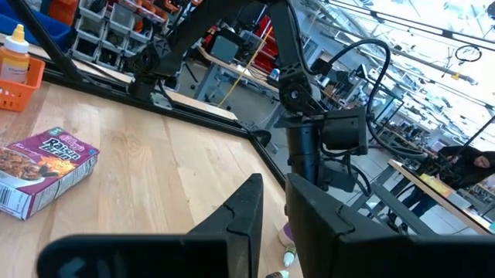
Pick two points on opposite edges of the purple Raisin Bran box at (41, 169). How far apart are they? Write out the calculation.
Physical span ≈ 8.3 cm
Edges: (21, 141), (60, 195)
Span in pixels = √((60 − 21)² + (195 − 141)²) = 67 px
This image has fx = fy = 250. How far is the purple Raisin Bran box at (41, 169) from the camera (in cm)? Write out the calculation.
Depth = focal length × physical span / span in pixels = 250 × 8.3 / 67 = 31.0 cm
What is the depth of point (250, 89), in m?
4.799
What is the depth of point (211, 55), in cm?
224.5
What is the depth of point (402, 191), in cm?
259.4
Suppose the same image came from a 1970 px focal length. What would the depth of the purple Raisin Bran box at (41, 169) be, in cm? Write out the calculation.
Depth = focal length × physical span / span in pixels = 1970 × 8.3 / 67 = 244.0 cm
